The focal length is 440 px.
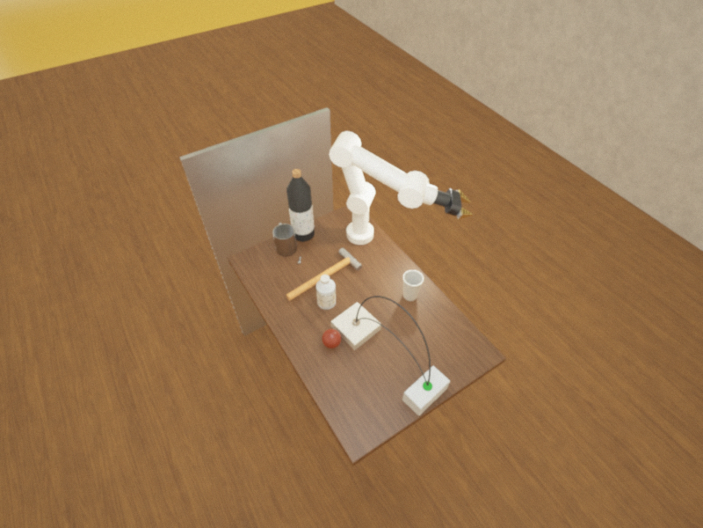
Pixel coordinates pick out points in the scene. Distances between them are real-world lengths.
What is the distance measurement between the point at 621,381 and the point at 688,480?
49.4 cm

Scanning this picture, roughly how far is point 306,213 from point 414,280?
0.47 metres

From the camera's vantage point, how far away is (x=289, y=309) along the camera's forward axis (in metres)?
1.52

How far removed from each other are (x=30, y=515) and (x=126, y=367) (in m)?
0.72

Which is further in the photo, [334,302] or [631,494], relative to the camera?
[631,494]

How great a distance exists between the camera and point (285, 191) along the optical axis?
1.91 m

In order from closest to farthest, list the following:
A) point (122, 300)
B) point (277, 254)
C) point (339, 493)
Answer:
point (277, 254)
point (339, 493)
point (122, 300)

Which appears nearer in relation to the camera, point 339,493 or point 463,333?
point 463,333

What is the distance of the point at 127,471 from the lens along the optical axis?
200.0 cm

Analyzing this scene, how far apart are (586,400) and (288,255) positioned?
1705mm

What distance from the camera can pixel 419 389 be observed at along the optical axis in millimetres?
1275

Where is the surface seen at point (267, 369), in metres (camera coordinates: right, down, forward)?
(-0.448, 0.561, 2.329)

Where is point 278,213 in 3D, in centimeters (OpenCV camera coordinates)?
(-33.2, -22.9, 197.3)

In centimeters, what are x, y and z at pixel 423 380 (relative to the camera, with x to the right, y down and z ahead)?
(21.2, 34.5, 129.3)

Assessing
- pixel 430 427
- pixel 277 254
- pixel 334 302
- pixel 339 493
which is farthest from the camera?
pixel 430 427

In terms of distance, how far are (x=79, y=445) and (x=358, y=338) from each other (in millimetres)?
1599

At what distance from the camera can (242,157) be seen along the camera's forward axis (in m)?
1.67

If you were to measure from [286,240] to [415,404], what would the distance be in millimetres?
739

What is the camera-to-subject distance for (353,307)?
58.41 inches

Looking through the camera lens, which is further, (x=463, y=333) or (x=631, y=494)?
(x=631, y=494)

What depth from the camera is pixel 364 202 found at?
5.088 ft

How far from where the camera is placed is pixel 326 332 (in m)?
1.40

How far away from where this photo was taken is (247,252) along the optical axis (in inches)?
66.59
